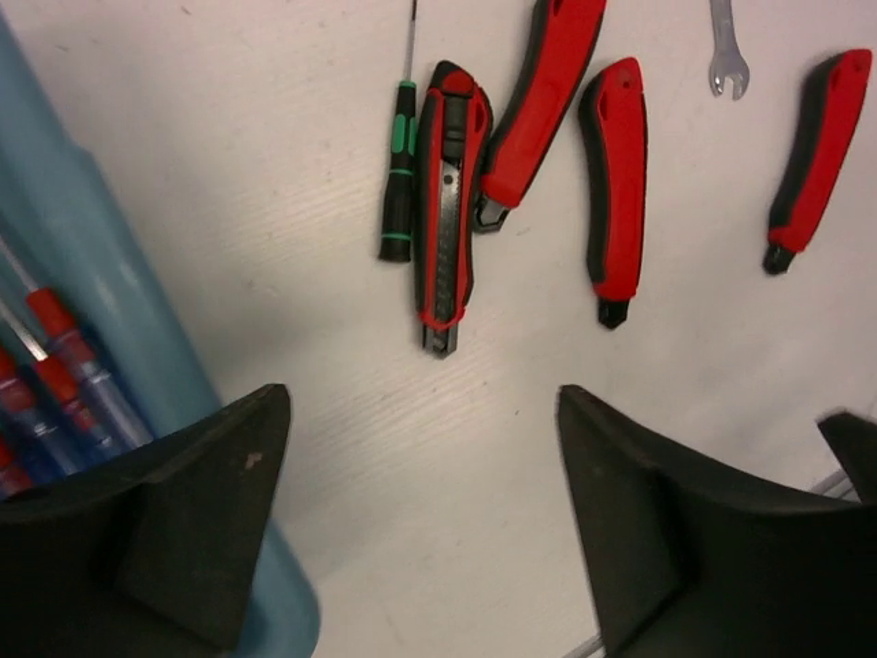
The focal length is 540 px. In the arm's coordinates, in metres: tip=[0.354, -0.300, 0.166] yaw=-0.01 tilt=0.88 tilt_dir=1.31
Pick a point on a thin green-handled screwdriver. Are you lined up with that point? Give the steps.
Thin green-handled screwdriver: pixel (398, 222)
Spot straight below the gripper: (352, 355)
Gap right in the picture ≈ 0.022 m
Gap up in the picture ≈ 0.071 m
Picture right, in the arm's axes = (cos(yaw), sin(yaw)) = (cos(-0.01), sin(-0.01)) = (1.000, -0.010)
Picture up, in the arm's axes = (-sin(yaw), cos(yaw)) = (0.010, 1.000)
Move = gap right × picture right + gap up × picture up = 0.022 × (1.000, -0.010) + 0.071 × (0.010, 1.000) = (0.023, 0.071) m
Target = tip + move = (0.354, -0.300) + (0.023, 0.071) = (0.377, -0.229) m
Distance to move = √(0.023² + 0.071²) = 0.075 m
Lined up (within 0.02 m)? 0.075 ≥ 0.02, so no
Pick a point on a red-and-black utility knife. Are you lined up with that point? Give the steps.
Red-and-black utility knife: pixel (832, 99)
Spot straight below the gripper: (352, 355)
Gap right in the picture ≈ 0.314 m
Gap up in the picture ≈ 0.164 m
Picture right, in the arm's axes = (cos(yaw), sin(yaw)) = (cos(-0.01), sin(-0.01)) = (1.000, -0.010)
Picture up, in the arm's axes = (-sin(yaw), cos(yaw)) = (0.010, 1.000)
Move = gap right × picture right + gap up × picture up = 0.314 × (1.000, -0.010) + 0.164 × (0.010, 1.000) = (0.316, 0.161) m
Target = tip + move = (0.354, -0.300) + (0.316, 0.161) = (0.670, -0.139) m
Distance to move = √(0.316² + 0.161²) = 0.355 m
Lined up (within 0.02 m)? 0.355 ≥ 0.02, so no
